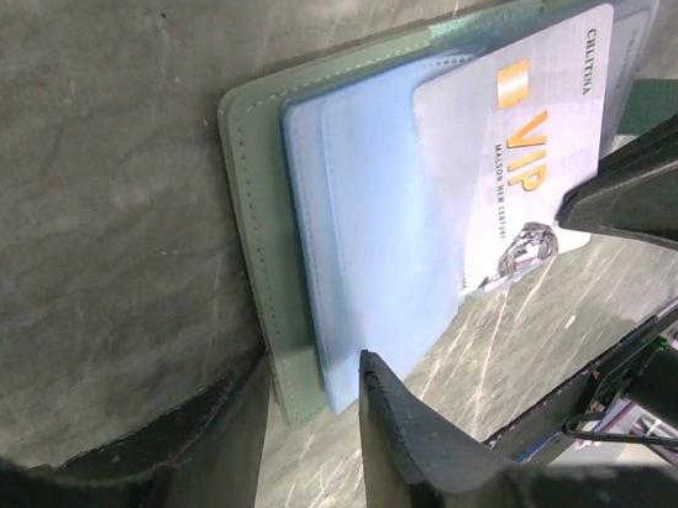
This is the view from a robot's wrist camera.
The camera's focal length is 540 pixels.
Query: Which lateral side of the card holder @ (379, 254), as seen in the photo, are the fingertips on?
Result: left
Query: which direction does the white VIP card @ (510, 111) need to be dragged to reach the card holder @ (379, 254), right or left?
Result: left
Query: In the image, to move the white VIP card to the card holder @ (379, 254), is the direction down or up?
Result: down
